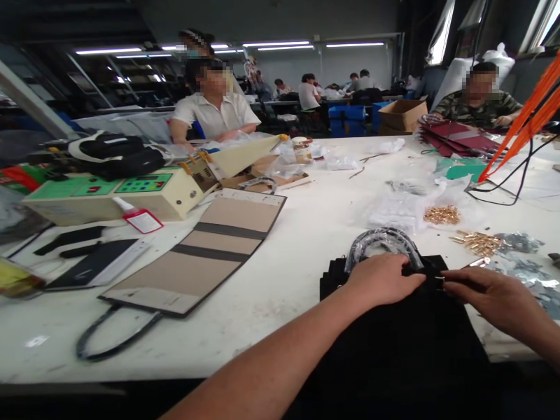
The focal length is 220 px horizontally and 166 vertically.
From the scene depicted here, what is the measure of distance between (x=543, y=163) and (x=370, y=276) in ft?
4.233

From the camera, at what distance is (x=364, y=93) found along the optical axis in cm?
395.2

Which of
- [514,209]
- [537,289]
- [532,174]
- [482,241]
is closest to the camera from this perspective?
[537,289]

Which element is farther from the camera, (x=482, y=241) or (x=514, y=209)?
(x=514, y=209)

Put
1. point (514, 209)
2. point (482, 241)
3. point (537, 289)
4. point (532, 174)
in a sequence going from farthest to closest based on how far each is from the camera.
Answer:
point (532, 174) → point (514, 209) → point (482, 241) → point (537, 289)

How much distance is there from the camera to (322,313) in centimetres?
24.7

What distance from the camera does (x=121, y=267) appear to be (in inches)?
27.03

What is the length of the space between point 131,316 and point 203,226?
309 mm

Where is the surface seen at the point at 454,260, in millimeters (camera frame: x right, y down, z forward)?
(395, 162, 420)

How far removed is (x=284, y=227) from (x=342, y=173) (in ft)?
1.594

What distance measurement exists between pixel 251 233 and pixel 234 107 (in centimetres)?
167.6

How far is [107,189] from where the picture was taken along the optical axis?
0.888 metres

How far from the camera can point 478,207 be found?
0.552 metres

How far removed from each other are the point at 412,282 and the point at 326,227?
0.392 m

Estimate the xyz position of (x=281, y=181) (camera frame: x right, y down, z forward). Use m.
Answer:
(0.009, -0.145, 0.898)

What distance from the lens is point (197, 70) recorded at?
1.516 m

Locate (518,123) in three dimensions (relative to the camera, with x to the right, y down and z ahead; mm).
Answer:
(527, -267, 361)

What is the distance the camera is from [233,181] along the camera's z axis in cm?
105.1

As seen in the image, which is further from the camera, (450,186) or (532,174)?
(532,174)

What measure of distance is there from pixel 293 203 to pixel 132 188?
18.86 inches

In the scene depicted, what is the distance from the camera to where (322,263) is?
0.546m

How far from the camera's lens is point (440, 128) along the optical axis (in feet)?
3.448
